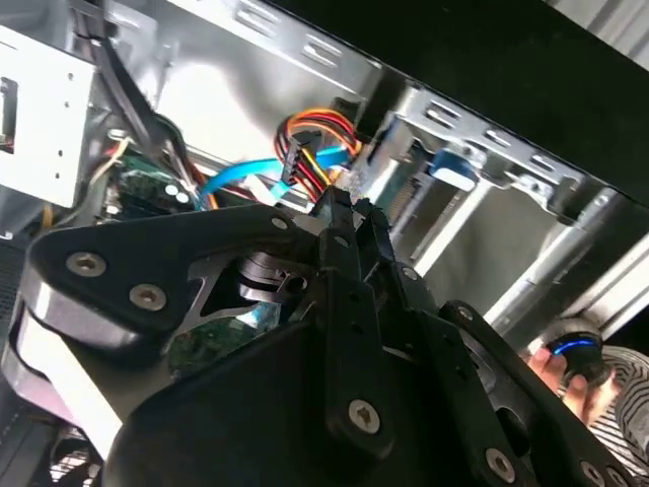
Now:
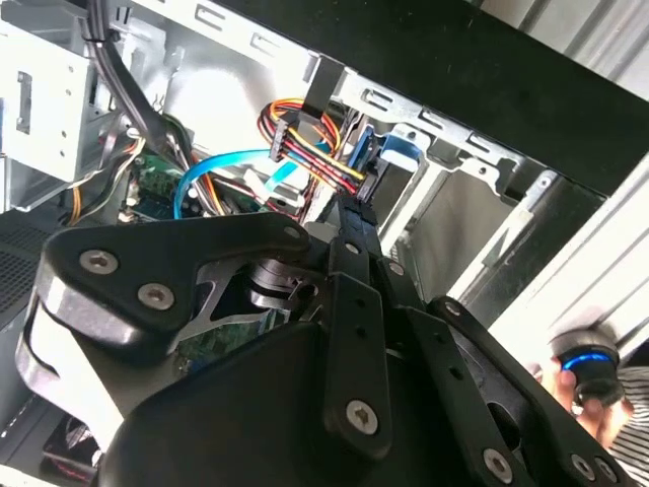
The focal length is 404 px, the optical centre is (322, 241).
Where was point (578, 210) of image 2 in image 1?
[635, 228]
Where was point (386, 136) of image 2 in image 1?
[439, 152]
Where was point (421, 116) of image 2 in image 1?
[486, 133]
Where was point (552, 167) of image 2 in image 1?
[614, 186]
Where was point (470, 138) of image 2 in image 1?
[534, 157]
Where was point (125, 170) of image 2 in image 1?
[103, 174]
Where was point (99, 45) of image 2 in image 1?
[96, 43]
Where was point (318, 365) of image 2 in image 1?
on the gripper
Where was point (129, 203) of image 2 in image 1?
[110, 210]
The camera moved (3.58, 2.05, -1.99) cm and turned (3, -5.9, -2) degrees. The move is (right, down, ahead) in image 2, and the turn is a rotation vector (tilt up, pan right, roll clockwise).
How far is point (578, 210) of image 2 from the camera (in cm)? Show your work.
In image 1: (635, 228)
Lens distortion: small
Corrected for the turn = (635, 228) rotated by (-3, 5.9, 2) degrees = (708, 262)
Shift in x = 708 - 578 = 130 px
Pixels from centre = 708 - 322 = 386 px
Depth = (focal length * move right - pixels from centre * move ahead) / shift = (404 * 3.58 - 386 * (-1.99)) / 130 = (1446.32 - (-768.14)) / 130 = 2214.46 / 130 = 17.0 cm
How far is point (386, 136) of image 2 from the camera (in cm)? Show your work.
In image 1: (439, 152)
Lens distortion: small
Corrected for the turn = (439, 152) rotated by (-3, 5.9, 2) degrees = (487, 176)
Shift in x = 487 - 386 = 101 px
Pixels from centre = 487 - 322 = 165 px
Depth = (focal length * move right - pixels from centre * move ahead) / shift = (404 * 3.58 - 165 * (-1.99)) / 101 = (1446.32 - (-328.35)) / 101 = 1774.67 / 101 = 17.6 cm
